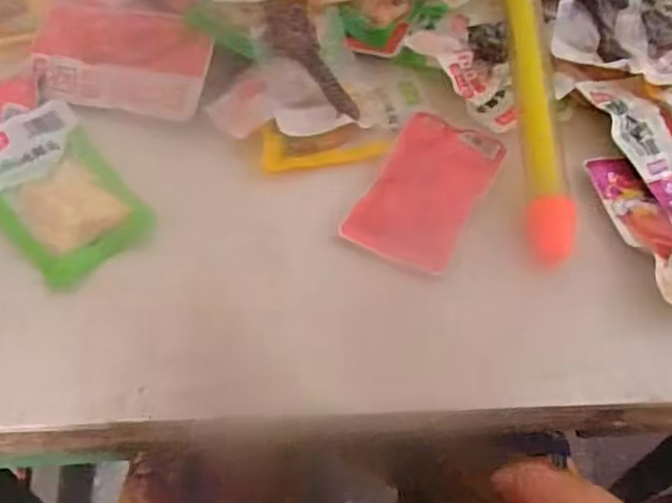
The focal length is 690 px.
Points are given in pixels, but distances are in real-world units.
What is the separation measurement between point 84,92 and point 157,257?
0.157 metres

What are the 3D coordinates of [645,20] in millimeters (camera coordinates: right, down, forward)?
(257, -190, 578)

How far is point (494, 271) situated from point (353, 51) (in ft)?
0.712

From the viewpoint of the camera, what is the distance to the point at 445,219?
48.1 cm

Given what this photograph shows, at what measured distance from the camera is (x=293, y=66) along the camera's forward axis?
20.63 inches

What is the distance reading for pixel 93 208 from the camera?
1.552 feet

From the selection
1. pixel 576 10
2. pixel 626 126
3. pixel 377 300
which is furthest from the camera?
pixel 576 10

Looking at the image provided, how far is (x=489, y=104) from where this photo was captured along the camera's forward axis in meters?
0.541

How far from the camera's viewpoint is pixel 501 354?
1.404 feet

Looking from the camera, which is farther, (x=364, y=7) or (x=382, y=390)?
(x=364, y=7)

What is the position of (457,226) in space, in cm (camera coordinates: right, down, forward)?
(8.4, -1.7, 47.8)

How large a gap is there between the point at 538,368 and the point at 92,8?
0.429 metres

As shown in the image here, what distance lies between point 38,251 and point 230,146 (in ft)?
0.480

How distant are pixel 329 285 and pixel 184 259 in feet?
0.316

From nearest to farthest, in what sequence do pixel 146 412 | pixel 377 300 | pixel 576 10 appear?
pixel 146 412 → pixel 377 300 → pixel 576 10

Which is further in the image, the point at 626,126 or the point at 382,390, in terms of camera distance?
the point at 626,126

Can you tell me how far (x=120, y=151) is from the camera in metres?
0.505

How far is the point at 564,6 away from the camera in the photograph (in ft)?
1.877

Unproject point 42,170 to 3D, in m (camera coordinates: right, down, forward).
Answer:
(-0.201, -0.055, 0.492)

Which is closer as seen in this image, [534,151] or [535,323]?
[535,323]

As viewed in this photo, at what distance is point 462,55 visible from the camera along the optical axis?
0.539 metres

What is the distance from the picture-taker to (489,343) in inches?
17.05

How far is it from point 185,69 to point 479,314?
11.15 inches
